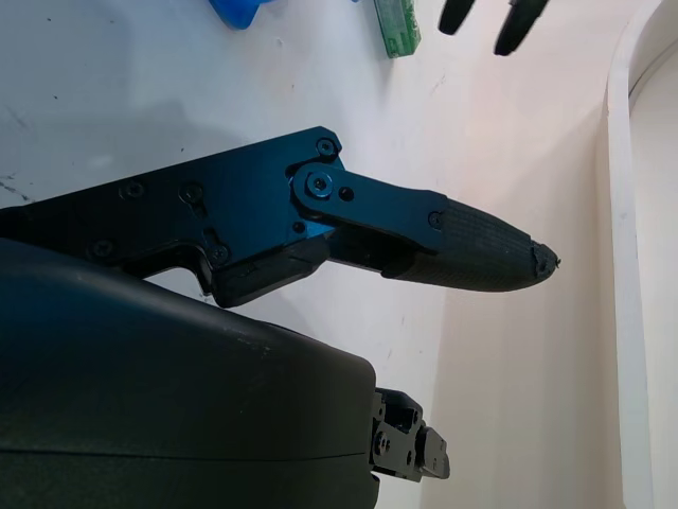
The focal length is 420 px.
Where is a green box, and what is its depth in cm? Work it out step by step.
Pixel: (400, 34)
Edges: (382, 30), (416, 22)
Apparent size = √((416 - 382)² + (30 - 22)²) = 35 px
True size ≈ 3.1 cm
Distance = focal length × true size / apparent size = 420 × 3.1 / 35 = 37.2 cm
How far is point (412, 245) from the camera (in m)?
0.090
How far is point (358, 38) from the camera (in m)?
0.341
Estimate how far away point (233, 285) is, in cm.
8.0
